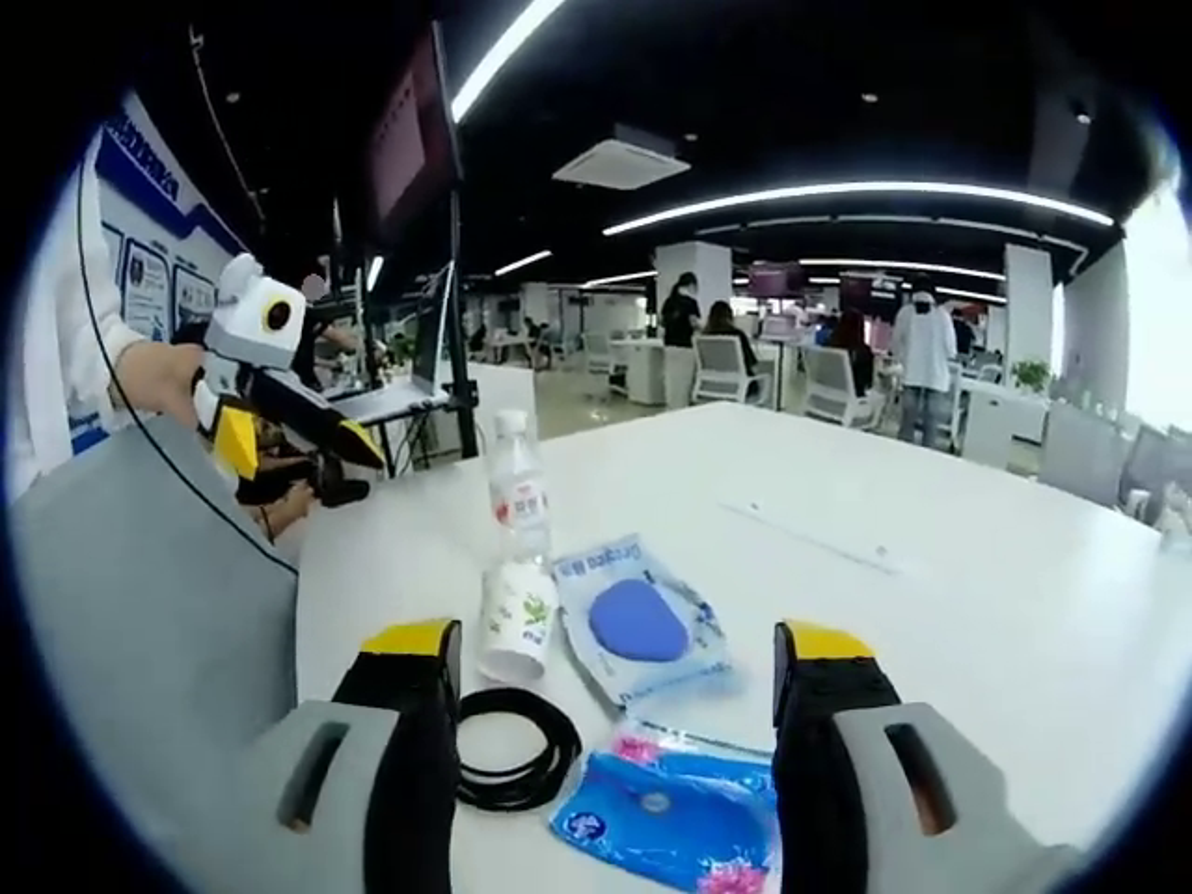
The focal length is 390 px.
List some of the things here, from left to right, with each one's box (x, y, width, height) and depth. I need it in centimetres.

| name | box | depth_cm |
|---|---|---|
| laptop | [333, 261, 123, 164] | 74.6 |
| white paper cup | [479, 562, 80, 123] | 28.2 |
| clear plastic bottle | [488, 410, 63, 154] | 38.4 |
| light blue plastic package | [553, 535, 179, 173] | 29.0 |
| white office chair | [581, 333, 34, 66] | 534.2 |
| blue oval object | [589, 579, 100, 84] | 32.9 |
| white office chair | [691, 335, 82, 71] | 303.1 |
| white office chair | [803, 346, 80, 84] | 243.1 |
| black monitor | [838, 272, 62, 50] | 261.2 |

